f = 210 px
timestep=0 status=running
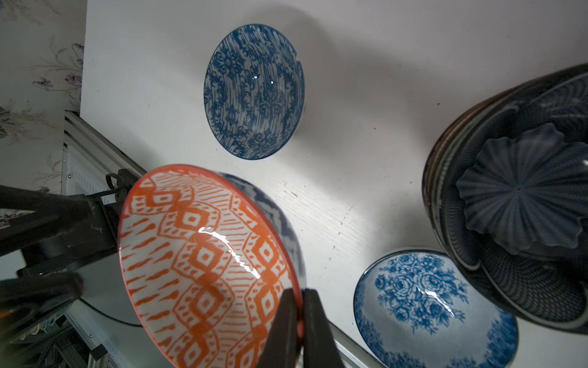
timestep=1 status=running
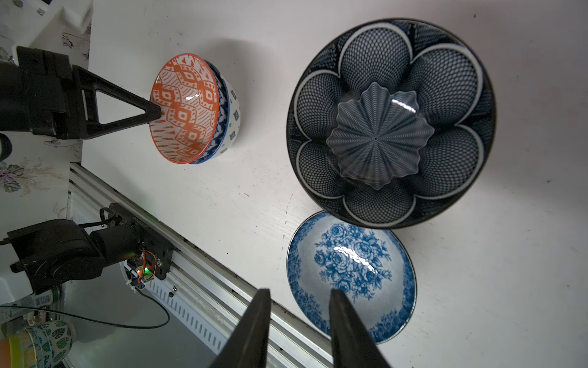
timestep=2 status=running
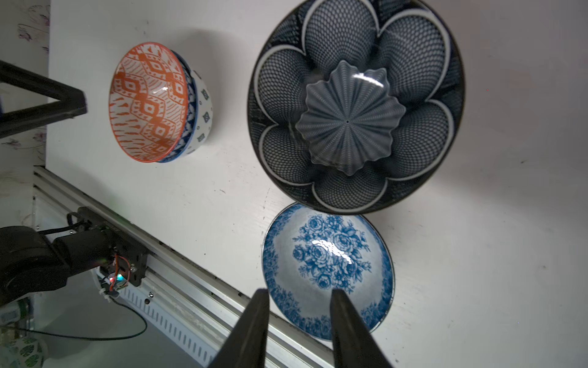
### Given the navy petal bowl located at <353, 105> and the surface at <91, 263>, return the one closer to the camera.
The navy petal bowl located at <353, 105>

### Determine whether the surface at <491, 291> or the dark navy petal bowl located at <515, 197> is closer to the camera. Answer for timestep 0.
The surface at <491, 291>

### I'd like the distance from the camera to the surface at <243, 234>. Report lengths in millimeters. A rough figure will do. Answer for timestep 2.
Roughly 271 millimeters

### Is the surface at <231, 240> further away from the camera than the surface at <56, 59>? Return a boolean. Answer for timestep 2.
False

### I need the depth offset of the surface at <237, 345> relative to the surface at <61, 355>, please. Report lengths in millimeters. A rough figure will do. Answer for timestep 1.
Roughly -449 millimeters

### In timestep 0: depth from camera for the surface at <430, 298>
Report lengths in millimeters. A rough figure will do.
Roughly 209 millimeters

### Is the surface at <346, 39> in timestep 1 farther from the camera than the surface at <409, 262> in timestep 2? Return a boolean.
False

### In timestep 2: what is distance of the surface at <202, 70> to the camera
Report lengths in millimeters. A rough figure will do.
Roughly 273 millimeters

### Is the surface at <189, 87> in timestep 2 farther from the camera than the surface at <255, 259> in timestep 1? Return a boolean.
False

